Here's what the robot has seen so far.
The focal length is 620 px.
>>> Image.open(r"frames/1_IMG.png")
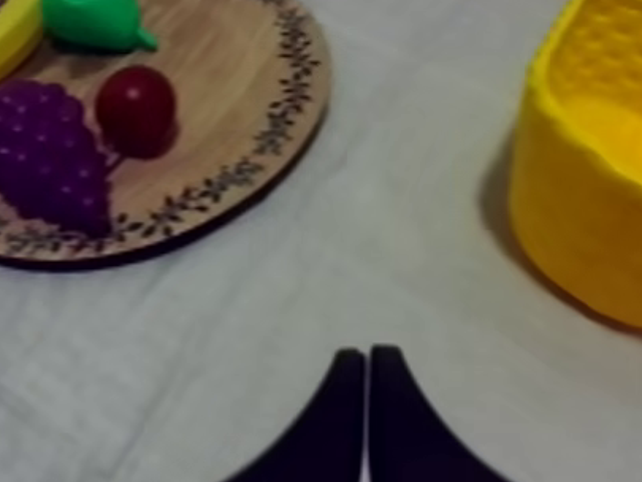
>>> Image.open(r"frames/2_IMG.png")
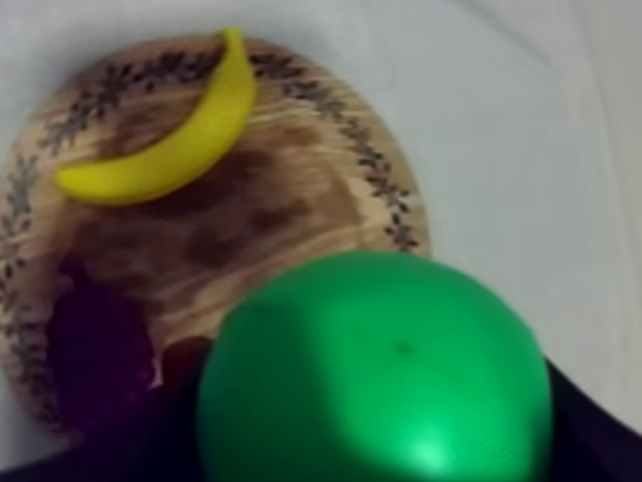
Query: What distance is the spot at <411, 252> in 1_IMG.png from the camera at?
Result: 329 mm
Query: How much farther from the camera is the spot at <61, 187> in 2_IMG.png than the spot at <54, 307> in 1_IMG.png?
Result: 65 mm
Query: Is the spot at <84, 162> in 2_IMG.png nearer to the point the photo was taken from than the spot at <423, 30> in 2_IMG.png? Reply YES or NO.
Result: YES
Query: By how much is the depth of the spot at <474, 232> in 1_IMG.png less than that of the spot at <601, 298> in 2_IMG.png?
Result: 163 mm
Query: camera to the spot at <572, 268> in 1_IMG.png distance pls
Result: 297 mm
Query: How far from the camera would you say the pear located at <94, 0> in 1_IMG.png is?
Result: 361 mm
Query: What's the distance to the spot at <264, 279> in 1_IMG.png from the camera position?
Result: 310 mm
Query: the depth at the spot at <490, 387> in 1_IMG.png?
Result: 288 mm
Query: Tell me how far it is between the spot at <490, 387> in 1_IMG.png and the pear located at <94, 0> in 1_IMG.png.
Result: 333 mm
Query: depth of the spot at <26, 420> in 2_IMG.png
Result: 360 mm
